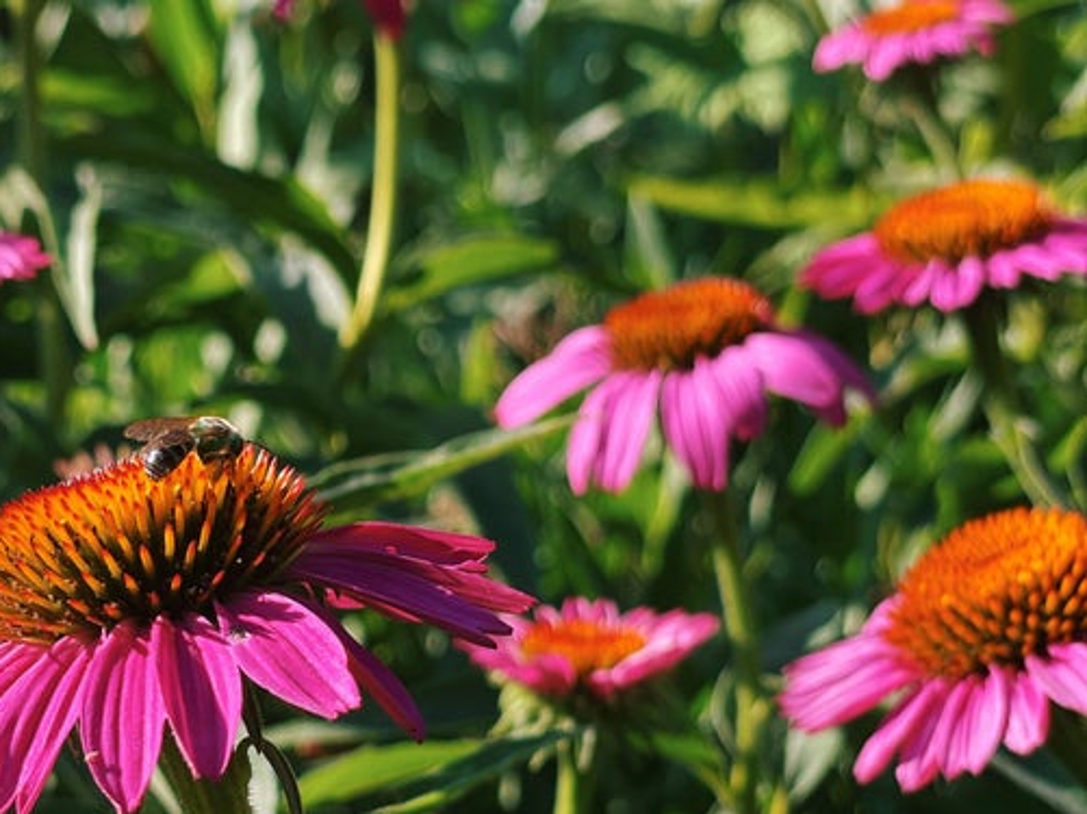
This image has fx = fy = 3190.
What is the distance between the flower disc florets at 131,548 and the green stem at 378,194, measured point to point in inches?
Around 8.1 inches.
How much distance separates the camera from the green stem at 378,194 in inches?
Around 20.3 inches.
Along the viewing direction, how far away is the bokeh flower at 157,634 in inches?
Around 12.2 inches.
